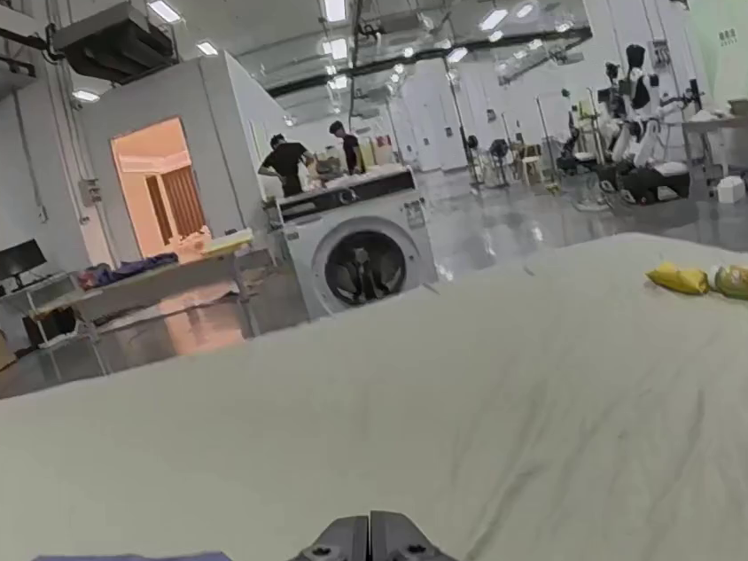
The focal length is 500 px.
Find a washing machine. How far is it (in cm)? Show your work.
Location: (355, 236)
Endpoints: (292, 261), (424, 217)
Size in pixels = sqrt((424 - 292)^2 + (261 - 217)^2) = 139 px
Real size: about 59.4 cm
Depth = focal length * real size / size in pixels = 500 * 59.4 / 139 = 213.7 cm
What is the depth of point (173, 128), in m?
6.569
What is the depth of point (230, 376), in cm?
94.7
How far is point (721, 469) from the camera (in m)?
0.369
